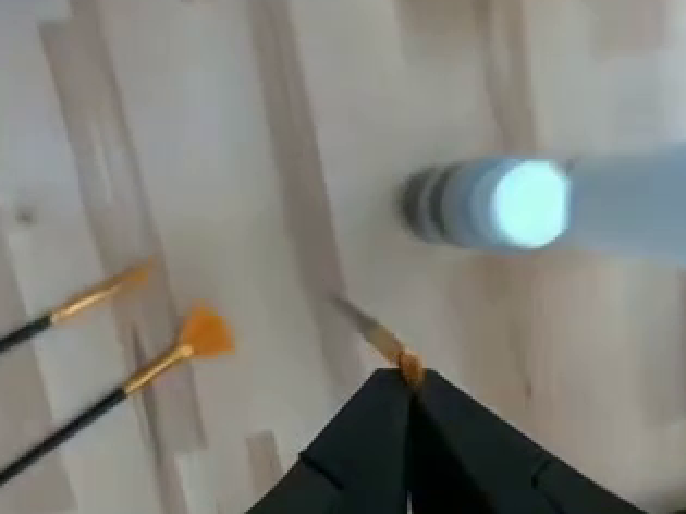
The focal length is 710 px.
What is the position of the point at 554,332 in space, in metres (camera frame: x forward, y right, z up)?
(0.332, 0.100, -0.035)

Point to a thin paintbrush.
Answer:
(377, 340)

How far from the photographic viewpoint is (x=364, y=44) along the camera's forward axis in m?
0.31

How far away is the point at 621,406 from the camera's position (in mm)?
341

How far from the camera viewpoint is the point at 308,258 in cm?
30.7

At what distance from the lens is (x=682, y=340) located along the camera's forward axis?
345 mm

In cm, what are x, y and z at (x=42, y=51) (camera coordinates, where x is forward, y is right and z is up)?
(28.2, -11.8, 8.1)

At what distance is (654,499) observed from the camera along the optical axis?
348 mm

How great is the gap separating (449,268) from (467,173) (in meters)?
0.08

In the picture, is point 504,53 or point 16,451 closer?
point 16,451

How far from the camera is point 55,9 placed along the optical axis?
0.28m

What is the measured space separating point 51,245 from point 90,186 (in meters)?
0.03

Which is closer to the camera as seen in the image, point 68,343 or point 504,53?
point 68,343

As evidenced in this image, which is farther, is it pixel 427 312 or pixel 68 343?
pixel 427 312

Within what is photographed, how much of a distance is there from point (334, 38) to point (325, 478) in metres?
0.26

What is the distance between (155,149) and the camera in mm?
292

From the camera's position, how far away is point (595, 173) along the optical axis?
1.006ft

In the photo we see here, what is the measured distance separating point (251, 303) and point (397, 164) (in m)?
0.09
